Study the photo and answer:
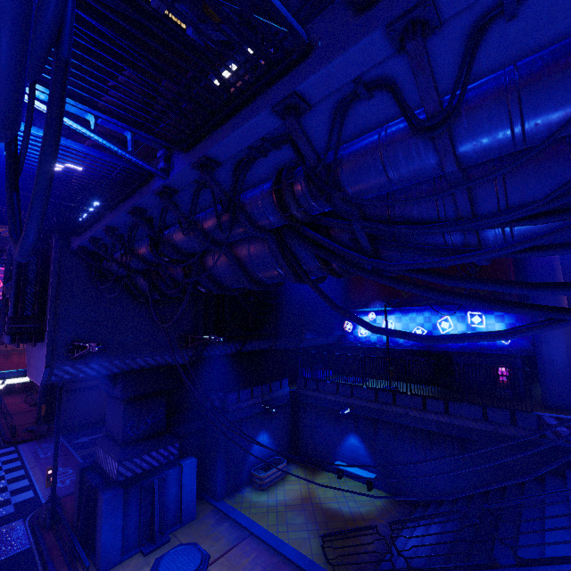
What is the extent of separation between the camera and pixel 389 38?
283 cm

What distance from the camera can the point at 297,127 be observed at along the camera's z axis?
3639mm

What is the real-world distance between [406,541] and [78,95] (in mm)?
95153

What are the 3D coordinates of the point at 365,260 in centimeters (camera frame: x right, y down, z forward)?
(126, -39, 450)

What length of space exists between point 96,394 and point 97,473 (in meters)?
17.4

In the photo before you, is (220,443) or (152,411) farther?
(220,443)

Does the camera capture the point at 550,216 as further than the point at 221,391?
No

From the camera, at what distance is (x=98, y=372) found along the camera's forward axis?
37.9ft

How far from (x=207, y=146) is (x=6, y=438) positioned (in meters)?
32.8

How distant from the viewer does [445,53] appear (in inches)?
121

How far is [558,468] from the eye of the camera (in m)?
10.9

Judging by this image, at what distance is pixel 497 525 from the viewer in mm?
9938

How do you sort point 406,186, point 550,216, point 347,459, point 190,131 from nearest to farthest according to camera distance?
1. point 550,216
2. point 406,186
3. point 190,131
4. point 347,459

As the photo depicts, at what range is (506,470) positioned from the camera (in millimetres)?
11938

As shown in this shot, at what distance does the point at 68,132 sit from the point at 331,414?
3469 inches

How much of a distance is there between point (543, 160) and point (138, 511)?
1671 centimetres

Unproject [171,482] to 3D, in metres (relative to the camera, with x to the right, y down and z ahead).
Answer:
(-5.21, 9.02, 13.09)

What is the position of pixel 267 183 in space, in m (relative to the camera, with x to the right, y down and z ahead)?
(-0.34, -1.90, 5.30)

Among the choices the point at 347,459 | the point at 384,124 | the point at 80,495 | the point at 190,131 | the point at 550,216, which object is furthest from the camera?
the point at 347,459

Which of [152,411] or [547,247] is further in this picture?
[152,411]

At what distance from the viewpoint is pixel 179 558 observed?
11211mm

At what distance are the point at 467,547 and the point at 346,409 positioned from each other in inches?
290

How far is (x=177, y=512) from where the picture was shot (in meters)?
13.2
